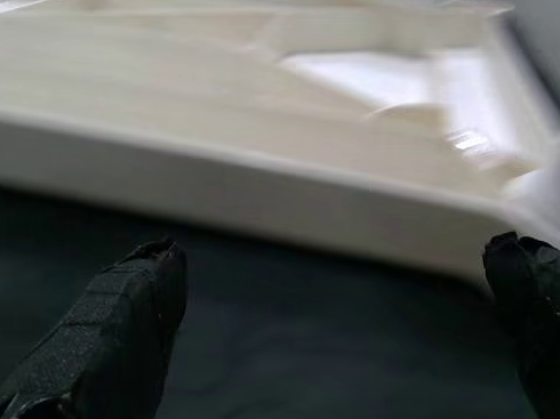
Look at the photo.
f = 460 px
Q1. Not the pixel distance, the real one: how far is the spot at (442, 198) from the spot at (326, 373)?
A) 22 millimetres B) 40 millimetres C) 12 millimetres D) 72 millimetres
A1. D)

Q2. What is the depth value of the spot at (226, 401)?
A) 65 millimetres B) 30 millimetres C) 143 millimetres
A2. C)

Q3. Find out if the spot at (488, 248) is farther than 170 millimetres from the camera
A) Yes B) No
A3. B)

Q4. Give the depth of the spot at (301, 365) relative to the camera.
A) 91 millimetres B) 260 millimetres C) 154 millimetres D) 440 millimetres
A4. C)

